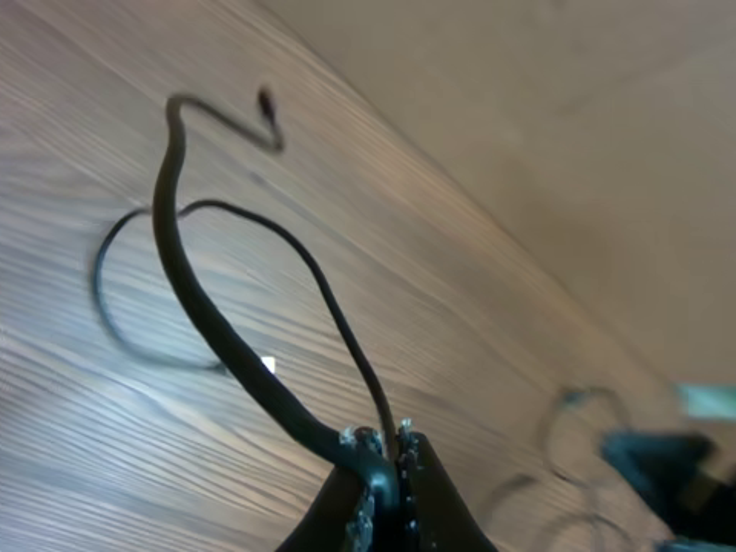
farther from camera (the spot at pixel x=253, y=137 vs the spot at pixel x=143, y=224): the spot at pixel x=253, y=137
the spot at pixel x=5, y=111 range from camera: 36.9 centimeters
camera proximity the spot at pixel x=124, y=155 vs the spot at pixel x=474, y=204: the spot at pixel x=124, y=155
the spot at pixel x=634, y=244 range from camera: 61.9 centimeters
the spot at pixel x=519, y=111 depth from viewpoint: 51.3 centimeters
